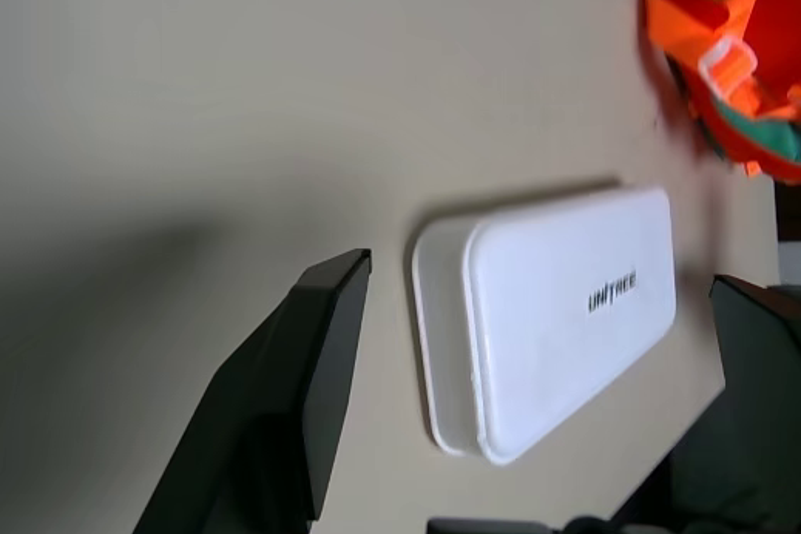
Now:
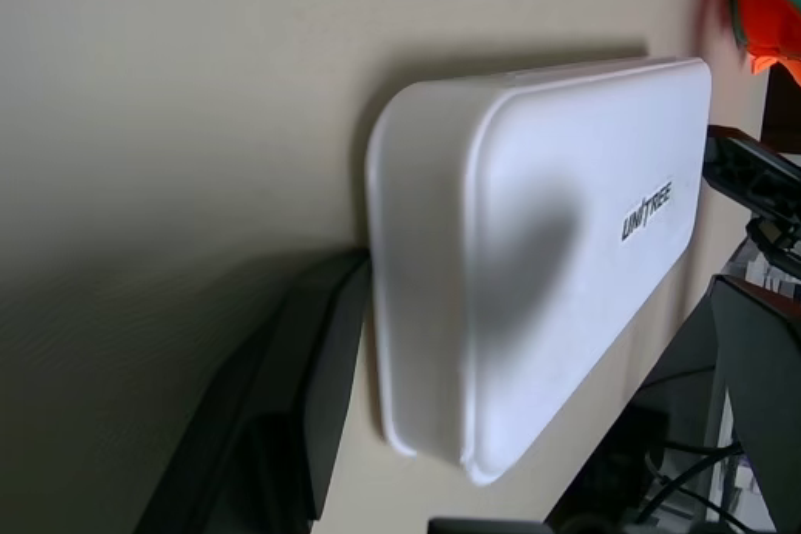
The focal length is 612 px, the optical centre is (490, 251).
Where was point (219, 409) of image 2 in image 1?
on the gripper
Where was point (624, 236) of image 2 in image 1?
[591, 308]
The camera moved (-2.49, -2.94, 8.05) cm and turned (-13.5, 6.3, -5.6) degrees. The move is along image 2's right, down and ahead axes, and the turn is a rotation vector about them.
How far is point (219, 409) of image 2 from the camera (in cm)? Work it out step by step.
Same point in image 1: it moves with the camera, so can't triangulate
Depth ≈ 7.7 cm
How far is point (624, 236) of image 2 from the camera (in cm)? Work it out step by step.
Same point in image 1: (591, 308)
Lens distortion: small
Without the rotation = (591, 308) rotated by (13.5, -6.3, 5.6) degrees = (524, 170)
Disparity in x = 524 - 624 = -100 px
Pixels from centre = 524 - 490 = 34 px
Depth = (focal length * move right - pixels from centre * move ahead) / disparity = (612 * (-2.49) - 34 * 8.05) / (-100) = (-1523.88 - 273.7) / (-100) = -1797.58 / (-100) = 18.0 cm
